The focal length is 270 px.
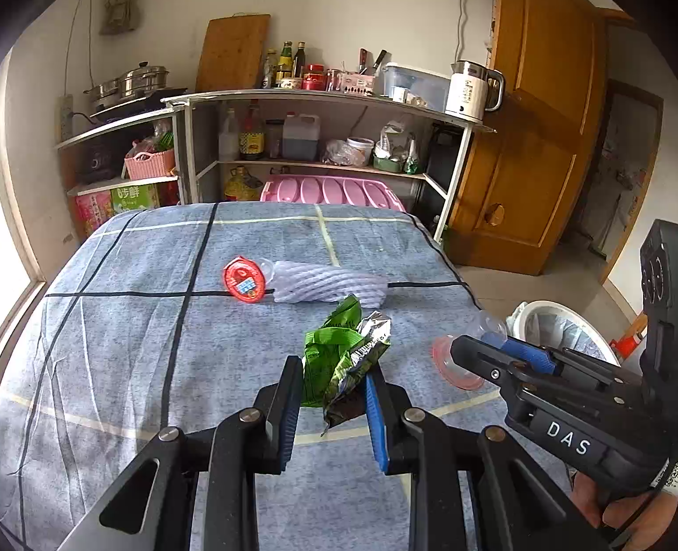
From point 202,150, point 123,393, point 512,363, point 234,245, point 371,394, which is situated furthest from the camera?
point 202,150

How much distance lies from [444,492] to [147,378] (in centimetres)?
22.7

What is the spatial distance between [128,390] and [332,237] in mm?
309

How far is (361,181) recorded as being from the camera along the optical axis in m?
1.205

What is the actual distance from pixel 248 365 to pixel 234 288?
87 mm

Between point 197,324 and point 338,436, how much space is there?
0.161 metres

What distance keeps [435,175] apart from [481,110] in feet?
1.499

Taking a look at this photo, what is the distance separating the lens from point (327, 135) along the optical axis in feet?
3.905

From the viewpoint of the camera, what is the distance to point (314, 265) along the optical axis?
0.872ft

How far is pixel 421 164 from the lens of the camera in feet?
4.089

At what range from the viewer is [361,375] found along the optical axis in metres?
0.107

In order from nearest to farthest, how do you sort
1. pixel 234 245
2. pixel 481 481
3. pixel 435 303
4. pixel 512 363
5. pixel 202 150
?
1. pixel 481 481
2. pixel 512 363
3. pixel 435 303
4. pixel 234 245
5. pixel 202 150

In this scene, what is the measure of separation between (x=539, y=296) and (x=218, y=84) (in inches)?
79.29

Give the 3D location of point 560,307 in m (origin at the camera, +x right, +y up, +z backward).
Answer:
(0.354, -0.043, -0.325)

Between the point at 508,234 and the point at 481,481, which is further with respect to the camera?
the point at 508,234

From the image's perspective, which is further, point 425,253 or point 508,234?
point 508,234

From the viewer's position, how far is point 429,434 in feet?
0.217

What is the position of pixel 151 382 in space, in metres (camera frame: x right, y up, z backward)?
(-0.153, -0.085, -0.170)

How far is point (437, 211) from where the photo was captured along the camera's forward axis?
3.914 feet

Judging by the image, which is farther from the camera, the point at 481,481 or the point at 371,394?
the point at 371,394

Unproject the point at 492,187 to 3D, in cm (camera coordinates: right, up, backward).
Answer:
(72.2, 42.7, -109.0)

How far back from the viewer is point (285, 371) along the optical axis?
102 mm

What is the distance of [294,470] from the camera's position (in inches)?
5.63
